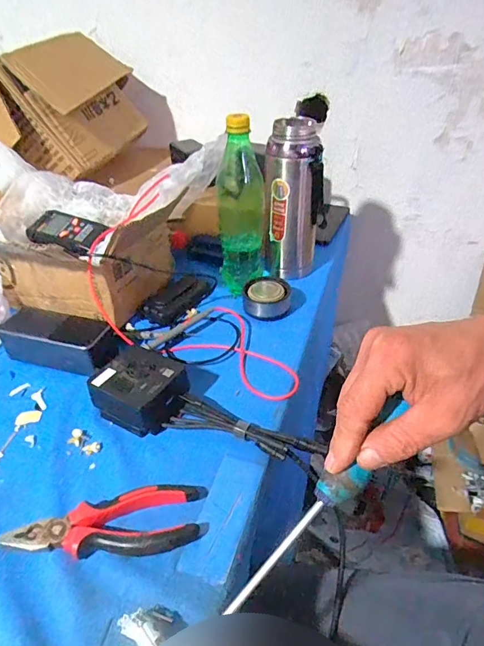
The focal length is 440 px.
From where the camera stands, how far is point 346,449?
0.256 m

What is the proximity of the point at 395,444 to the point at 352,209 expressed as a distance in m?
0.739

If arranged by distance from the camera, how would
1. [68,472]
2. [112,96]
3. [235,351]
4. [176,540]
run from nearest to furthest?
[176,540] < [68,472] < [235,351] < [112,96]

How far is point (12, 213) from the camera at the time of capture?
63.6 cm

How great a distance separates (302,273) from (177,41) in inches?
23.90

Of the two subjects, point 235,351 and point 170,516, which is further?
point 235,351

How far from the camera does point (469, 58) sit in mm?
717

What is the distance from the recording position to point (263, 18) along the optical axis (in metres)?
0.777

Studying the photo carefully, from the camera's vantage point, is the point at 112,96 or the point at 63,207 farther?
the point at 112,96

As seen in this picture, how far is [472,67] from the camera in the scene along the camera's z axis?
71.4cm

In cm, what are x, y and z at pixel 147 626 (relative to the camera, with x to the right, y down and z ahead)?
(-6.4, 20.8, 29.2)

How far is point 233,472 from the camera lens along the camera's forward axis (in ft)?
1.344

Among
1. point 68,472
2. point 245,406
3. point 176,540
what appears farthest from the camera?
point 245,406

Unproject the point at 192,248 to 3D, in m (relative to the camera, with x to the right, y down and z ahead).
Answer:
(-0.079, -0.119, 0.723)

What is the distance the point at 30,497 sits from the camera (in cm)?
40.1

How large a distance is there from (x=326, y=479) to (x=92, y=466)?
0.254m

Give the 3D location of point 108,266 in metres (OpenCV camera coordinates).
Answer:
(-0.163, -0.067, 0.548)

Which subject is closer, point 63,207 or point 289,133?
point 289,133

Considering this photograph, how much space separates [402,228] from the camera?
91.0cm

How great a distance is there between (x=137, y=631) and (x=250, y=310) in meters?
0.396

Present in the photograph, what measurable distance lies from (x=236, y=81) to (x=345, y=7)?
1.077 feet

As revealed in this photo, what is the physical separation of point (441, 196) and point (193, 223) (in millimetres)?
486

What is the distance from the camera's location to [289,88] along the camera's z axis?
896mm
